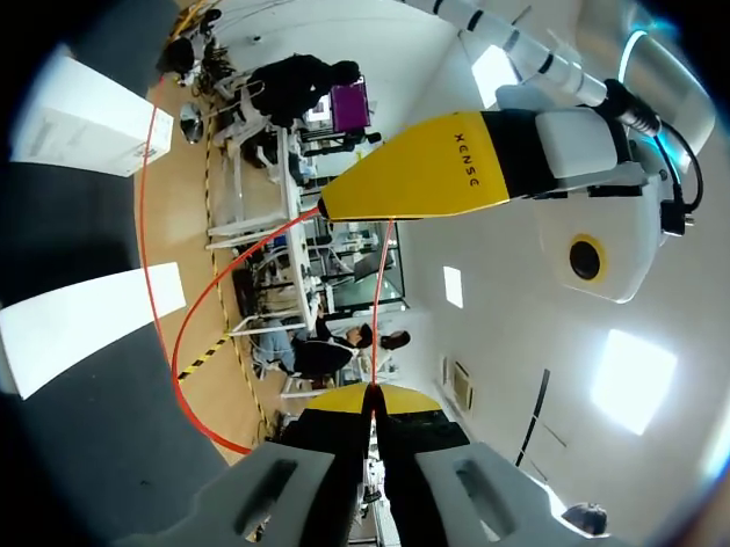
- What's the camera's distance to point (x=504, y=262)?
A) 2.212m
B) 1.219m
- A)
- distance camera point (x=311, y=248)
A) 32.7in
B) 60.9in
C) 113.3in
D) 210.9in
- C)
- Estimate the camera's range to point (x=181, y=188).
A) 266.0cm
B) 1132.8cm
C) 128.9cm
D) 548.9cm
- C)
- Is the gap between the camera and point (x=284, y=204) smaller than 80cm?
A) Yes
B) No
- B)
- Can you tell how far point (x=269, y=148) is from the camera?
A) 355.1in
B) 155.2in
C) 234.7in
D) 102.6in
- D)
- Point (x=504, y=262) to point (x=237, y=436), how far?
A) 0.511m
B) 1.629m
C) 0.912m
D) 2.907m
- D)
